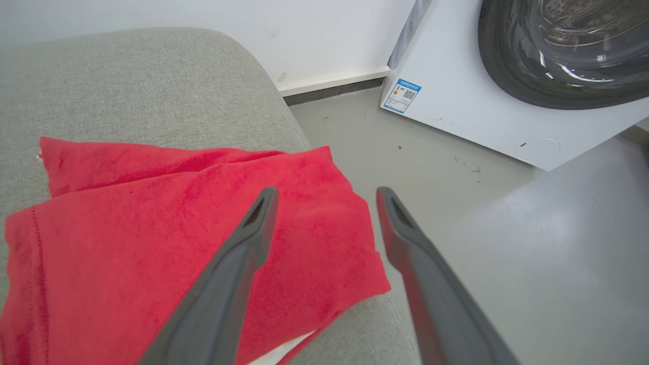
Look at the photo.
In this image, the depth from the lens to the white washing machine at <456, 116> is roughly 79 centimeters.
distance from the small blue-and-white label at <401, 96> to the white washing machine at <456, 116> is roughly 20 centimeters
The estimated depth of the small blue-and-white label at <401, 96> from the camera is 77 centimeters.
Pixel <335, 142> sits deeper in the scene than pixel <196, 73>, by 50 centimeters.
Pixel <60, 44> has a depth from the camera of 24 centimeters.
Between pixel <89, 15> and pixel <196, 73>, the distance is 29 centimeters.
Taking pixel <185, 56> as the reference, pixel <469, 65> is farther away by 37 centimeters.
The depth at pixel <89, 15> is 37 centimeters.
